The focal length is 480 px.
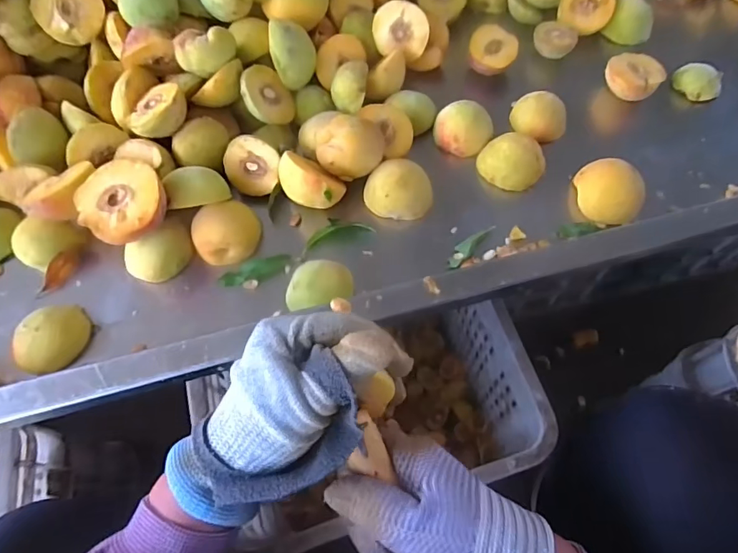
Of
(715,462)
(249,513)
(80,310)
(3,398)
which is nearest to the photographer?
(249,513)

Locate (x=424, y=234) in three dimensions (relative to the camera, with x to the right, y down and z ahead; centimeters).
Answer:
(5.6, -4.0, 46.8)

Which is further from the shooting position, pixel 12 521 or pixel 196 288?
pixel 196 288

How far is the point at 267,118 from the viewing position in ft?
1.65

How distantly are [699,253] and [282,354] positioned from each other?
0.81 metres

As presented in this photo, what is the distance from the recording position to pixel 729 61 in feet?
1.94

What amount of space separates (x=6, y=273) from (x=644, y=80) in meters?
0.68

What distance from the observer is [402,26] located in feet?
1.71

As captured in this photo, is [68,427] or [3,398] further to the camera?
[68,427]

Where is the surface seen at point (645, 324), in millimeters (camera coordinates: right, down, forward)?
(484, 84, 797)

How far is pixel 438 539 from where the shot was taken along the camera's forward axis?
24.5cm

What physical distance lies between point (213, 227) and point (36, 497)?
38.1 centimetres

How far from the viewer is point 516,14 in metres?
0.58

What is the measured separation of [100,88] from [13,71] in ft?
0.33

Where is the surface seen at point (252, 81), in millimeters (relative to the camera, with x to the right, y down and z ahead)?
(-113, -194, 490)

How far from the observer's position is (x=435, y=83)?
624mm

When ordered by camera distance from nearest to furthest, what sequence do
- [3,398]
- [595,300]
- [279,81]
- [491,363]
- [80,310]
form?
[3,398], [80,310], [279,81], [491,363], [595,300]

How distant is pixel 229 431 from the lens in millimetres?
266

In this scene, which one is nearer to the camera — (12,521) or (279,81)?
(12,521)

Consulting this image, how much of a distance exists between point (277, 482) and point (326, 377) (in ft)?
0.22

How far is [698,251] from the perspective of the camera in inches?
30.62

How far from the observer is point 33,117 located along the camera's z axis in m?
0.47

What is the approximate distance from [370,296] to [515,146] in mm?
221
